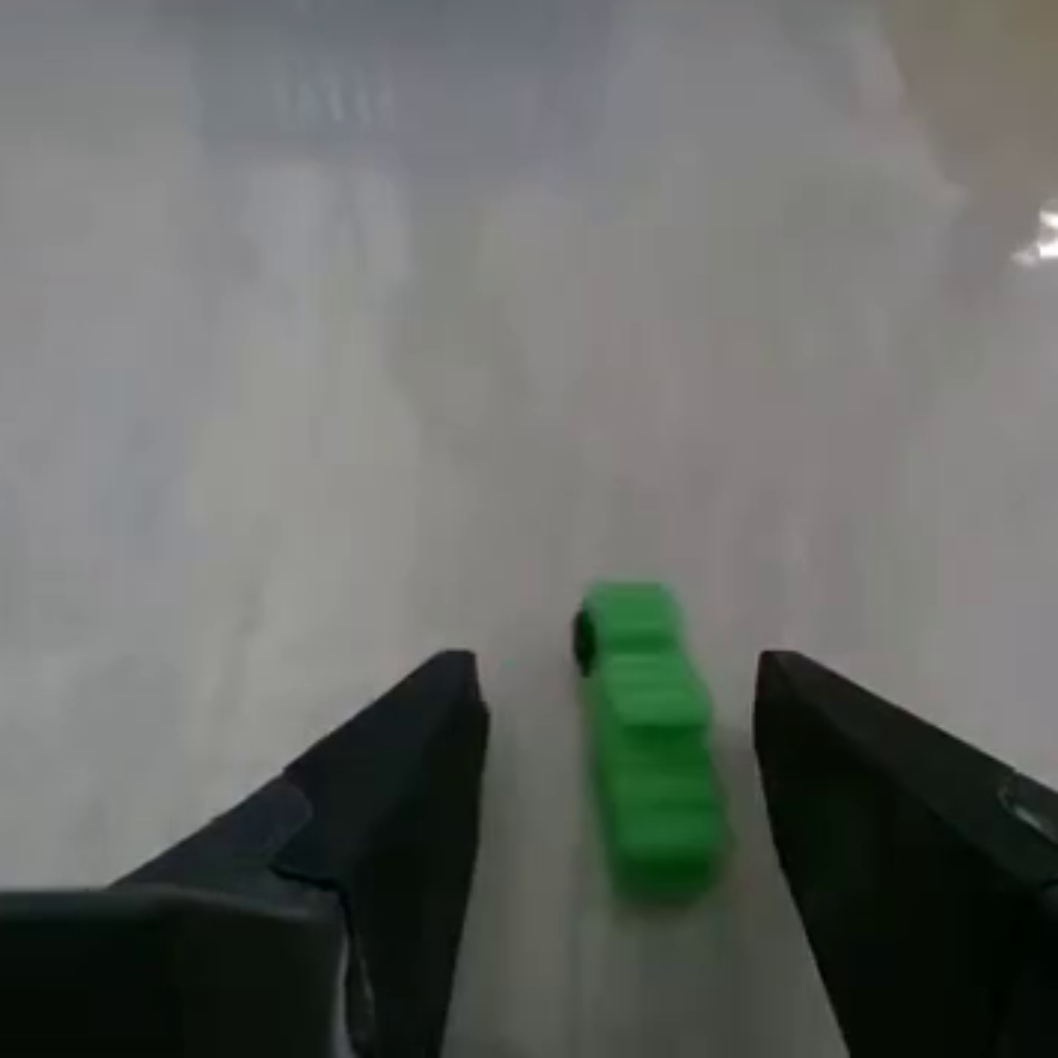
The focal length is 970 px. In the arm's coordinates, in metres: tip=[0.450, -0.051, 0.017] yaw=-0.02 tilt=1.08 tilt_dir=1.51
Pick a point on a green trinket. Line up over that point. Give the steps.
Green trinket: at (649, 774)
Spot straight below the gripper: (614, 701)
Offset right in the picture ~ 0.003 m
Offset up in the picture ~ -0.009 m
Picture right, in the arm's axes = (cos(yaw), sin(yaw)) = (cos(-0.02), sin(-0.02)) = (1.000, -0.020)
Picture up, in the arm's axes = (-sin(yaw), cos(yaw)) = (0.020, 1.000)
Move = offset right * picture right + offset up * picture up = 0.003 * (1.000, -0.020) + (-0.009) * (0.020, 1.000) = (0.003, -0.009) m
New position = tip + move = (0.450, -0.051) + (0.003, -0.009) = (0.453, -0.060) m
Length of the move = sqrt(0.003**2 + (-0.009)**2) = 0.009 m
Lined up already (within 0.02 m)? 0.009 < 0.02, so yes
